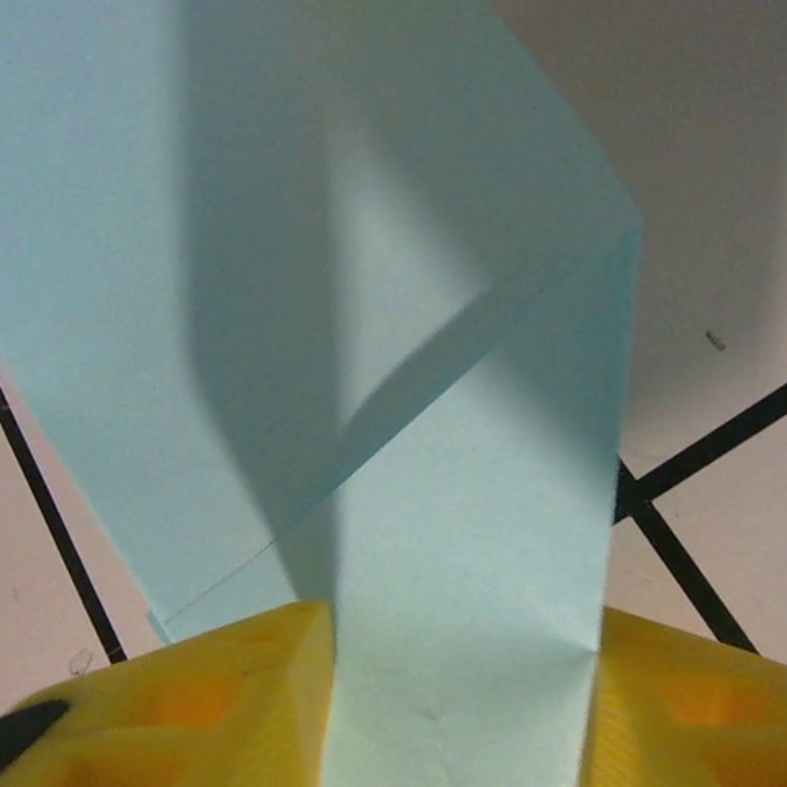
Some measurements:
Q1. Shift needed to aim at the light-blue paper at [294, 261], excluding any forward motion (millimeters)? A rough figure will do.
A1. Left by 29 millimeters / up by 41 millimeters

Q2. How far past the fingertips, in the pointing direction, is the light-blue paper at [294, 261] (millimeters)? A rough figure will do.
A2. Around 53 millimeters

